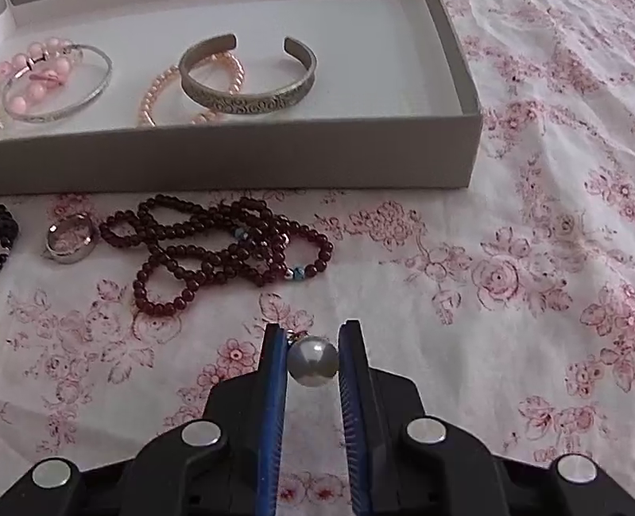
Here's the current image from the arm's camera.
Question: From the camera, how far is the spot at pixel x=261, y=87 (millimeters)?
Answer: Roughly 227 mm.

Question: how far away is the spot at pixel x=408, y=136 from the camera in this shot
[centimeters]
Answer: Roughly 16.0 cm.

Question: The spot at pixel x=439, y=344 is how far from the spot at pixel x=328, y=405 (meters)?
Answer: Roughly 0.038 m.

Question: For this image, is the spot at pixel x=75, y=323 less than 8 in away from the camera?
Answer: Yes.

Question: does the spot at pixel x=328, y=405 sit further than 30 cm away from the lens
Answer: No.

